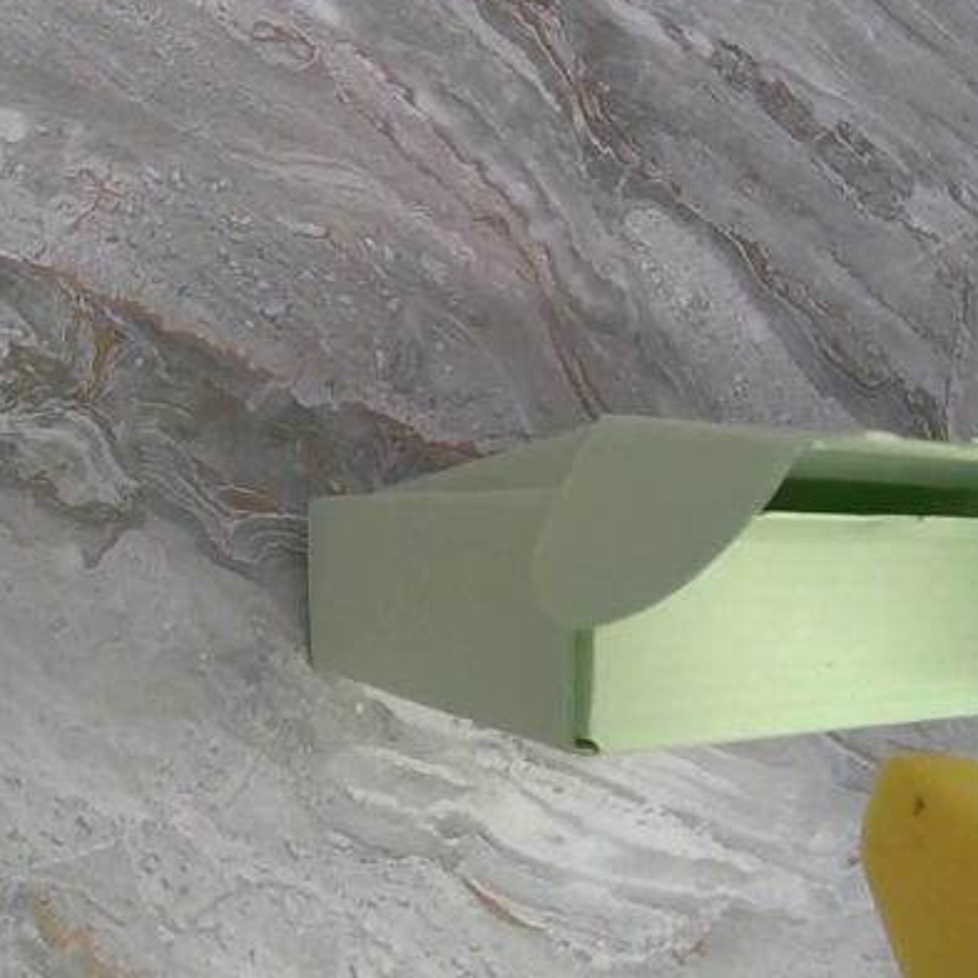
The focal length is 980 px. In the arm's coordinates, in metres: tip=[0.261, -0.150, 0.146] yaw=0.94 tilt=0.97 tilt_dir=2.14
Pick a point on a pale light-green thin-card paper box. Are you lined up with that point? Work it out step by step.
Pale light-green thin-card paper box: at (628, 583)
Where the gripper would land if lowered straight down: (82, 850)
Offset right in the picture ≈ 0.045 m
Offset up in the picture ≈ 0.032 m
Picture right, in the arm's axes = (cos(yaw), sin(yaw)) = (cos(0.94), sin(0.94)) = (0.590, 0.808)
Picture up, in the arm's axes = (-sin(yaw), cos(yaw)) = (-0.808, 0.590)
Move = offset right × picture right + offset up × picture up = 0.045 × (0.590, 0.808) + 0.032 × (-0.808, 0.590) = (0.001, 0.055) m
Target = tip + move = (0.261, -0.150) + (0.001, 0.055) = (0.262, -0.095) m
Distance to move = √(0.001² + 0.055²) = 0.055 m
Lined up (within 0.02 m)? 0.055 ≥ 0.02, so no
